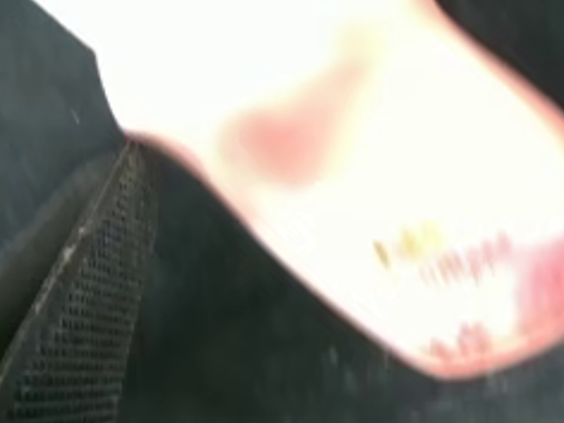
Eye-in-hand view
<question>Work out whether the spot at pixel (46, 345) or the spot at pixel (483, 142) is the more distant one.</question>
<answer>spot at pixel (483, 142)</answer>
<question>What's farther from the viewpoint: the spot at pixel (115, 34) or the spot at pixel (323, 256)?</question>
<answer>spot at pixel (323, 256)</answer>
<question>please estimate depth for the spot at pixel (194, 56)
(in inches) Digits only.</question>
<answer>4.1</answer>
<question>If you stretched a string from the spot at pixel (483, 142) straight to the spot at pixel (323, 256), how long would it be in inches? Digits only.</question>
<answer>1.2</answer>
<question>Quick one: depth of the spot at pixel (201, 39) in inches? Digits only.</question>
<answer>4.0</answer>
